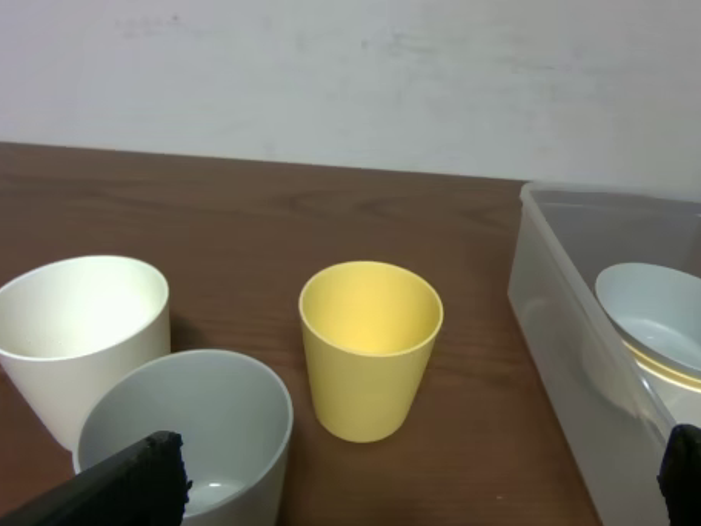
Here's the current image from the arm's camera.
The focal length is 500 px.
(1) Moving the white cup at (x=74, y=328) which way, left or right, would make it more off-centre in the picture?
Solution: left
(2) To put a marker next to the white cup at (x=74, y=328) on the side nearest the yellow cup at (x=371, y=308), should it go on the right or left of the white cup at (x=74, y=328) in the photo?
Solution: right
